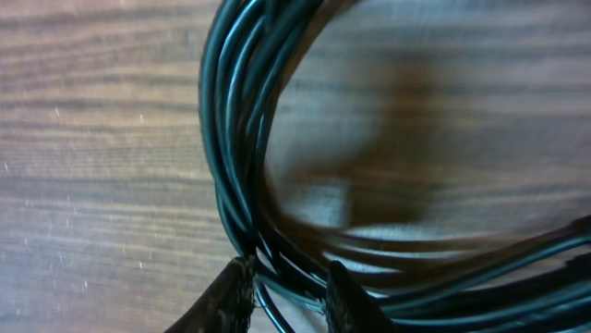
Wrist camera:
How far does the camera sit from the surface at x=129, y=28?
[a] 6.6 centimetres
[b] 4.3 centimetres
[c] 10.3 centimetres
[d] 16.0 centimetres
c
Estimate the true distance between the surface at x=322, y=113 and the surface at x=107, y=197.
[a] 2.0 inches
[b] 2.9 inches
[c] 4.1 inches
c
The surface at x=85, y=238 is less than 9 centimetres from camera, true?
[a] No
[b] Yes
a
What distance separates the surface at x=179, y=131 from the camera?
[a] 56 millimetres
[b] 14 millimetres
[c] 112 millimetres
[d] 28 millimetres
c
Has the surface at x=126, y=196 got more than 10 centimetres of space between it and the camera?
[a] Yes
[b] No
a
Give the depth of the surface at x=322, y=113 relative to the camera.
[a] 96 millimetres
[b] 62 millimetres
a
